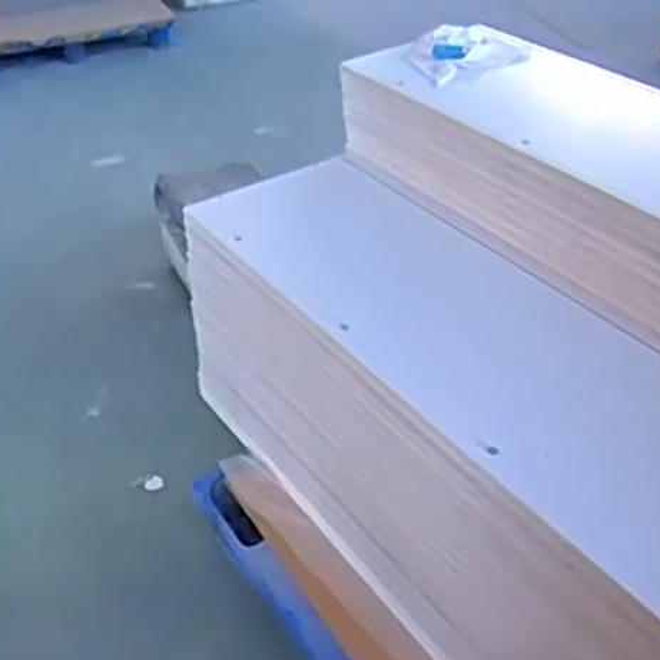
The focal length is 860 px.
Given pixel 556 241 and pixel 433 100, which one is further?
pixel 433 100

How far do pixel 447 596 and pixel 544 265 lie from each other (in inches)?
22.19

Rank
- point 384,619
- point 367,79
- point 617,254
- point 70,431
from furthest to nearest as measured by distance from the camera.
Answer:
point 70,431 > point 367,79 > point 384,619 > point 617,254

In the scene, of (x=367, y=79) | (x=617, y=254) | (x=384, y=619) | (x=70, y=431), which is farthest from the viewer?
(x=70, y=431)

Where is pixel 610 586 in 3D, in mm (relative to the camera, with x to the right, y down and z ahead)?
(320, 290, 999)

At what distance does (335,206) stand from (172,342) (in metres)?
0.970

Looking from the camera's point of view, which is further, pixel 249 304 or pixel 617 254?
pixel 249 304

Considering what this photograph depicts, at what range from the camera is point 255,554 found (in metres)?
1.654

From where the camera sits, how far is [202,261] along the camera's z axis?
5.514ft

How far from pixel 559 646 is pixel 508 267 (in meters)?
0.666

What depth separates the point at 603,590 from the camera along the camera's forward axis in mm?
1005

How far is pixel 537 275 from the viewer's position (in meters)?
1.485

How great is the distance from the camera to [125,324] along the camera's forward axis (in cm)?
252.3

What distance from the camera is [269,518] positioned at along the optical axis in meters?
1.714

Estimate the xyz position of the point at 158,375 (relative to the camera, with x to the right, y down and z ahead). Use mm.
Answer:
(-473, 123, 2377)

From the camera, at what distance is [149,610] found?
1667mm

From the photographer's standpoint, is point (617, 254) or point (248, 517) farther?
point (248, 517)

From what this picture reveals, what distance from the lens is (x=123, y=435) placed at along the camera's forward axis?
7.080ft

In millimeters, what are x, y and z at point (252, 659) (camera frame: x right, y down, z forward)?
(-140, 592, 1604)

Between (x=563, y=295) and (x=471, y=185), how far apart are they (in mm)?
270

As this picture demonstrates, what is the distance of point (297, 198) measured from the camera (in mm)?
1761

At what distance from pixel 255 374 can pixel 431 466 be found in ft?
1.768

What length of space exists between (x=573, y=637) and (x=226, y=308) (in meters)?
0.900
